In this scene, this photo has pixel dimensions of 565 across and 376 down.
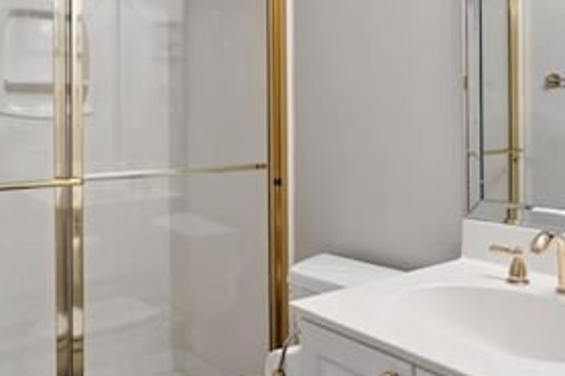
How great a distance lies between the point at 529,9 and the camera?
1397mm

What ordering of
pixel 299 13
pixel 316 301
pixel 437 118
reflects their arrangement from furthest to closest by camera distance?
pixel 299 13 → pixel 437 118 → pixel 316 301

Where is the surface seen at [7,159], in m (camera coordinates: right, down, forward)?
(-0.82, -0.10, 1.93)

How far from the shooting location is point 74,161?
74.3 inches

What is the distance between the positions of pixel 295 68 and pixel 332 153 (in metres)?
0.36

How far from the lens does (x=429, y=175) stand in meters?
1.68

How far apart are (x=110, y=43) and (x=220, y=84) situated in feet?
1.29

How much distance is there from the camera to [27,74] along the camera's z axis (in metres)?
1.89

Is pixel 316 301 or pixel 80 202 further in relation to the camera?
pixel 80 202

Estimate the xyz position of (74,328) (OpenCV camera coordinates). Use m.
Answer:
(-0.62, 0.41, 1.98)

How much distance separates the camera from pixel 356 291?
1284mm

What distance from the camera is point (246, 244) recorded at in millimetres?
2280

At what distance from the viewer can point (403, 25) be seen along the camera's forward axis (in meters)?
1.69

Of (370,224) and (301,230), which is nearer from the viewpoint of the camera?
(370,224)

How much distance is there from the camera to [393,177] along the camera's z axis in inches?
70.8

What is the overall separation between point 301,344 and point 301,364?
4cm

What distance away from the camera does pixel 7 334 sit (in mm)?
2153

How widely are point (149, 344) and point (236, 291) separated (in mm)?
336

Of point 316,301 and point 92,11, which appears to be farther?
point 92,11

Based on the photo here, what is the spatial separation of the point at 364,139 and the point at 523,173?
0.56 metres

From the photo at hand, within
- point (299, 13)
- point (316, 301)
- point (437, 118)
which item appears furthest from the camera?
point (299, 13)

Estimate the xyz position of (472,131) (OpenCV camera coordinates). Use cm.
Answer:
(49, -15, 153)

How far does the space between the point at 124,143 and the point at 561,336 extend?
4.65ft
